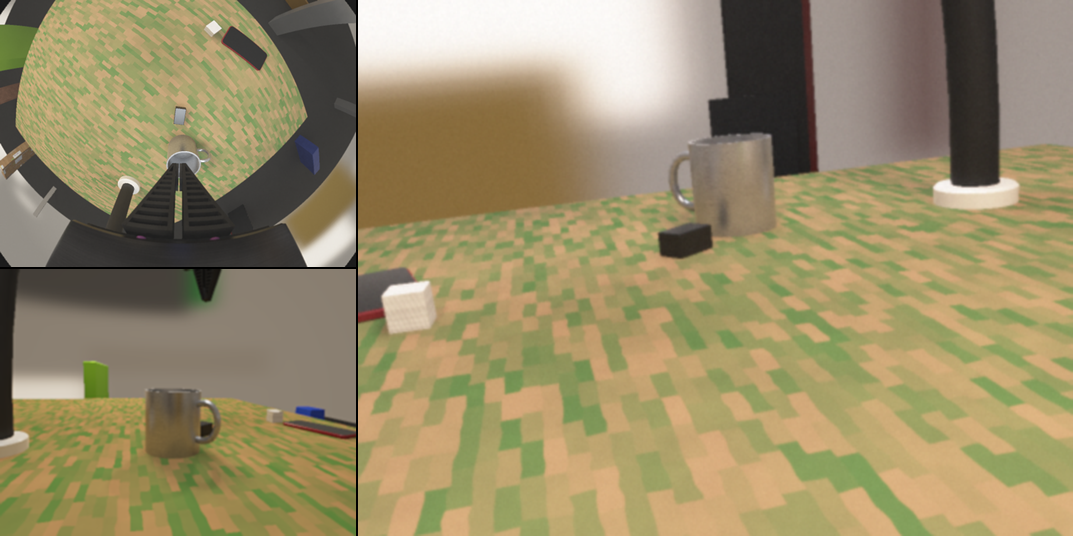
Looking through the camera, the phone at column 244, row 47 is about 28.6 centimeters away.
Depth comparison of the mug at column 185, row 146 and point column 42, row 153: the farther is point column 42, row 153.
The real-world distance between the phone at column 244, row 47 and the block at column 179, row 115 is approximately 27.1 centimeters.
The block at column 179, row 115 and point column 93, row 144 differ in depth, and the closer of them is the block at column 179, row 115.
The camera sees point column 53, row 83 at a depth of 30.9 centimeters.
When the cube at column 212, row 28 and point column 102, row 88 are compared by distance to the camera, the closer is the cube at column 212, row 28.
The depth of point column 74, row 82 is 31.9 centimeters.
